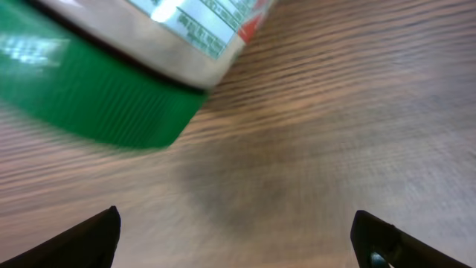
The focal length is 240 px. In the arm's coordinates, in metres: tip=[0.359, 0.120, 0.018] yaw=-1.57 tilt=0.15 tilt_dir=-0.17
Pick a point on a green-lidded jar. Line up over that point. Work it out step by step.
Green-lidded jar: at (114, 64)
Spot straight below the gripper: (234, 181)
Error right in the picture ≈ -0.028 m
Error up in the picture ≈ 0.060 m
Picture right, in the arm's axes = (cos(yaw), sin(yaw)) = (cos(-1.57), sin(-1.57)) = (0.001, -1.000)
Picture up, in the arm's axes = (-sin(yaw), cos(yaw)) = (1.000, 0.001)
Move = error right × picture right + error up × picture up = -0.028 × (0.001, -1.000) + 0.060 × (1.000, 0.001) = (0.060, 0.028) m
New position = tip + move = (0.359, 0.120) + (0.060, 0.028) = (0.419, 0.148) m
Length of the move = √(0.060² + 0.028²) = 0.066 m
Lined up before moving (within 0.02 m)? 0.066 ≥ 0.02, so no
